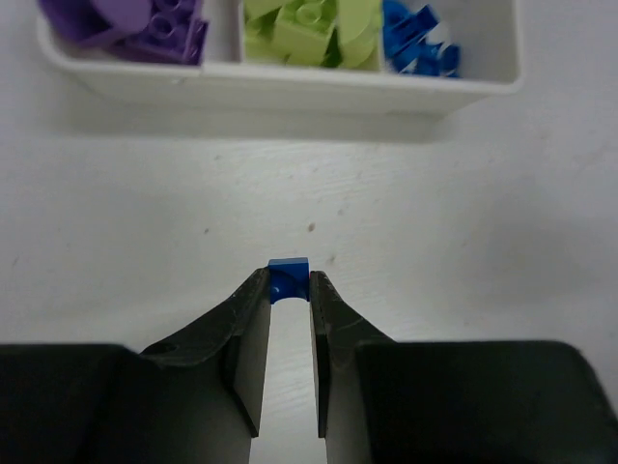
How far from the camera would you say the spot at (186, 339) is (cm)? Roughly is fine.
The spot at (186, 339) sits about 8 cm away.
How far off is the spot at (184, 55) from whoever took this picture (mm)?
203 mm.
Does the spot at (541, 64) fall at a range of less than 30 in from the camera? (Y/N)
Y
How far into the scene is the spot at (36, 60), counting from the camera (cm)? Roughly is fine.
Roughly 22 cm.
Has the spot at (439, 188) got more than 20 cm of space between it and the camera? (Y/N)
Y
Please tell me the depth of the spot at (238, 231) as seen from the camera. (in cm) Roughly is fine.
Its depth is about 25 cm.
